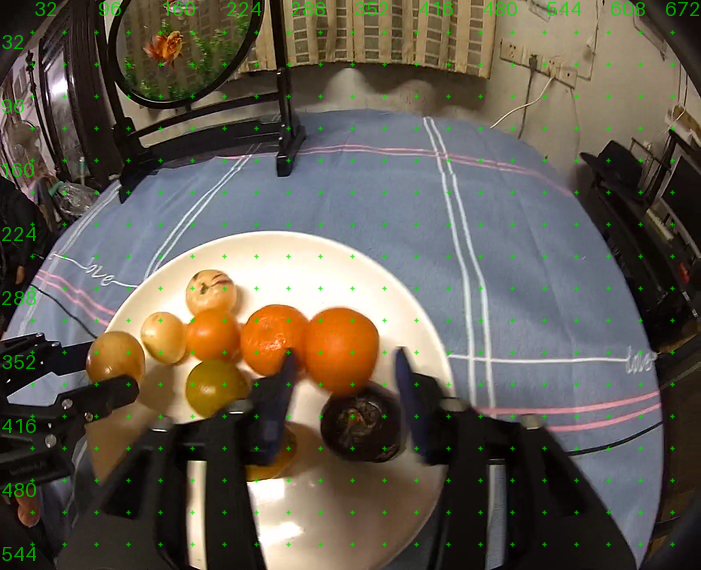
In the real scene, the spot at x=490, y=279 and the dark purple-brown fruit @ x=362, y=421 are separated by 15.2 cm, point to point.
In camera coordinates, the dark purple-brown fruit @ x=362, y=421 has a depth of 12.2 cm.
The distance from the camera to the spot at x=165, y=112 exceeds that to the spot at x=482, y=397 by 70.9 cm.
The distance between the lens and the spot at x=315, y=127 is 42.8 cm.
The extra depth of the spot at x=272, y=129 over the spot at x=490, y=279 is 14.9 cm.
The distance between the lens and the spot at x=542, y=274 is 19.7 cm.
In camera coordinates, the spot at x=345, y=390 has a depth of 13.3 cm.
